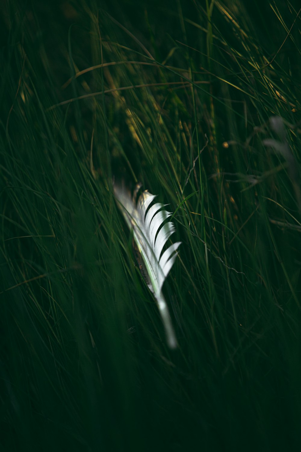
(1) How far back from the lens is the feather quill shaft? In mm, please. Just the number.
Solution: 306
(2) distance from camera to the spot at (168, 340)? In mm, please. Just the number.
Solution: 286
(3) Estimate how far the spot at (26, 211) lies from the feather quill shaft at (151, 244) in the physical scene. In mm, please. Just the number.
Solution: 110
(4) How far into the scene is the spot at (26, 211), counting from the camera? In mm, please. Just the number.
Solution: 338
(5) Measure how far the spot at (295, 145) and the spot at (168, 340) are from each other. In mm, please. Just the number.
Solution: 182
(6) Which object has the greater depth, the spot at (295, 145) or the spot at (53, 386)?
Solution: spot at (295, 145)
